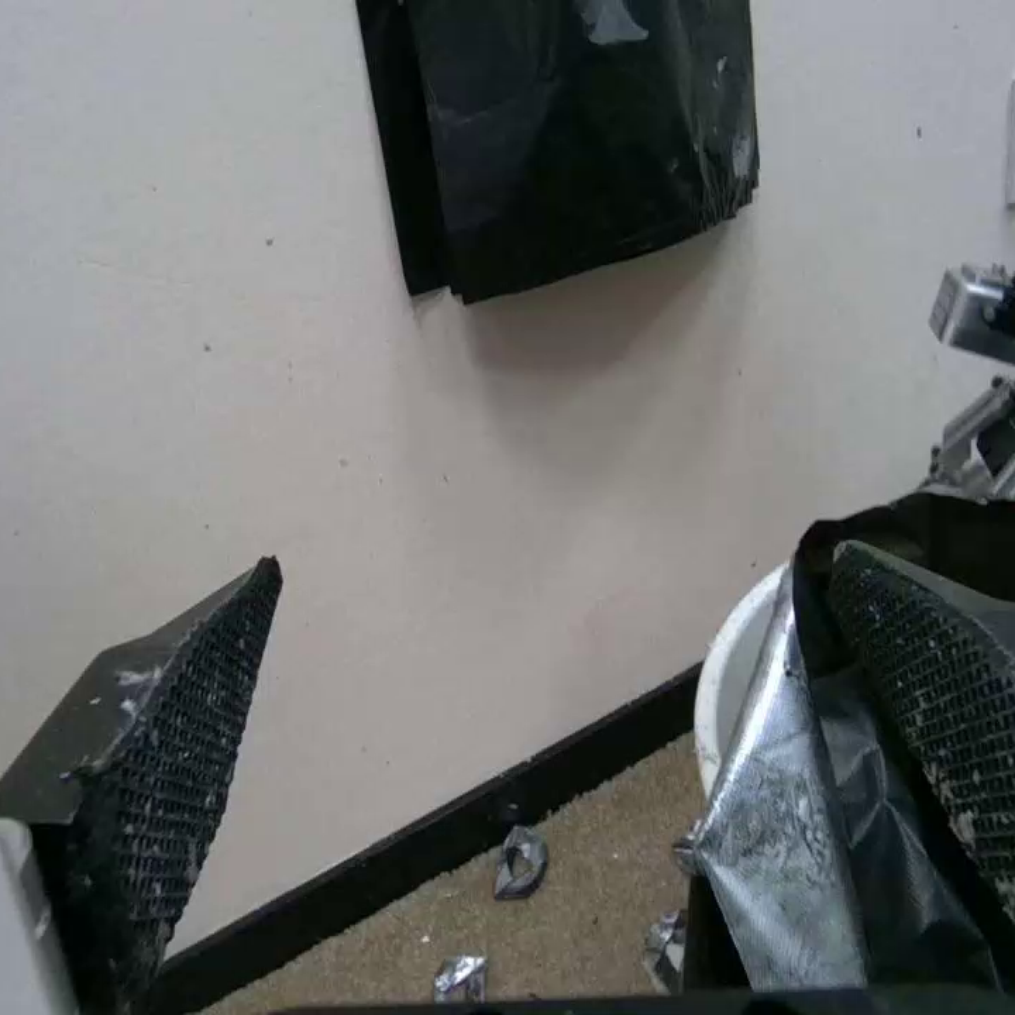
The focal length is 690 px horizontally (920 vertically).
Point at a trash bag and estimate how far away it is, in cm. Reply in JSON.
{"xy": [566, 136], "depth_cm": 46.8}
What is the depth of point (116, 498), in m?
0.508
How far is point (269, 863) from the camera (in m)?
0.623
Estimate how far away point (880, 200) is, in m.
0.630
